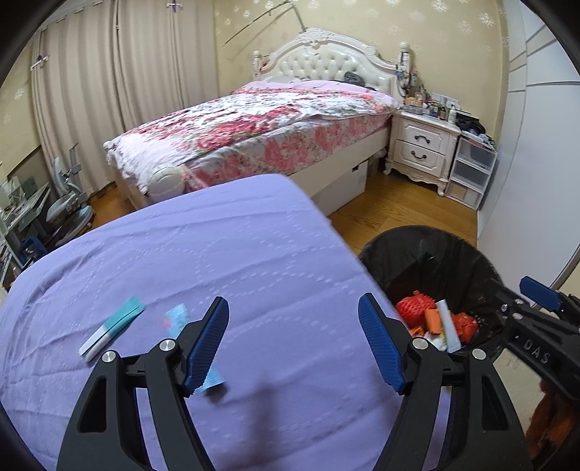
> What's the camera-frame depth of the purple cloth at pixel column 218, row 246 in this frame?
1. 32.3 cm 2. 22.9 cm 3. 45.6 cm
2
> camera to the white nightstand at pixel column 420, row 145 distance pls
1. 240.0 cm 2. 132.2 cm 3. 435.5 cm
2
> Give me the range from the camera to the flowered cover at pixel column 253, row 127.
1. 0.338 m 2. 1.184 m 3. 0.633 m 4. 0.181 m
3
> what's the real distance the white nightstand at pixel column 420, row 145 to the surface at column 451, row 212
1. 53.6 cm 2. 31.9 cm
1
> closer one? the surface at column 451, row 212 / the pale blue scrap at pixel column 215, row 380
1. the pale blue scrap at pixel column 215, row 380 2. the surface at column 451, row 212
1
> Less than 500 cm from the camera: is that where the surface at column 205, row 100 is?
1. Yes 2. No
1
